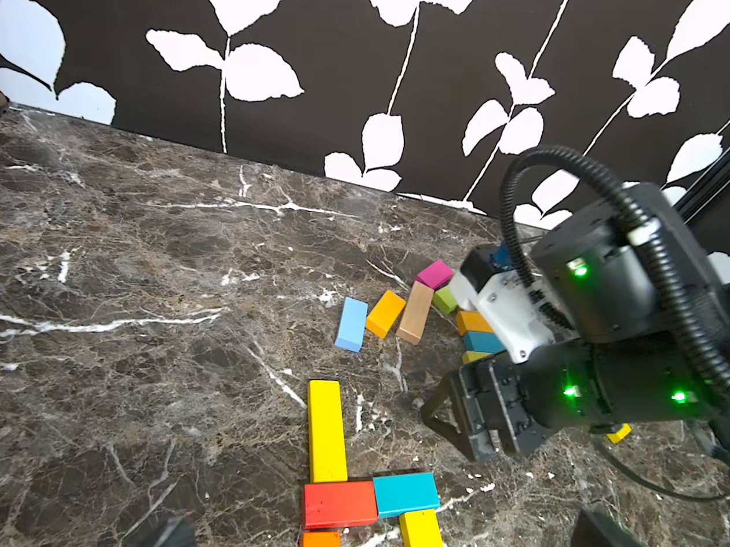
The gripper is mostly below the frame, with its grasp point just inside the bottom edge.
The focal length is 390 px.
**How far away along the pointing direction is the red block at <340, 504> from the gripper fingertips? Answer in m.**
0.155 m

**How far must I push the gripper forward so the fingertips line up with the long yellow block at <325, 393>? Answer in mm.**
238 mm

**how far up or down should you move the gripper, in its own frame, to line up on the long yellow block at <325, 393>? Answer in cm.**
14.9 cm down

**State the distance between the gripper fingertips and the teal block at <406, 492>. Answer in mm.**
269 mm

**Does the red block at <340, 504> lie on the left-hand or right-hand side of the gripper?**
left

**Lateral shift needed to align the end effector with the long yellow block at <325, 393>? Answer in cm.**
5.1 cm to the left

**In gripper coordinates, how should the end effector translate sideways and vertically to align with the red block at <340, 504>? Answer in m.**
0.031 m to the left and 0.189 m down

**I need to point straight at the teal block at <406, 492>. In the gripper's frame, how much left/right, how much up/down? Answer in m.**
0.024 m to the right and 0.201 m down

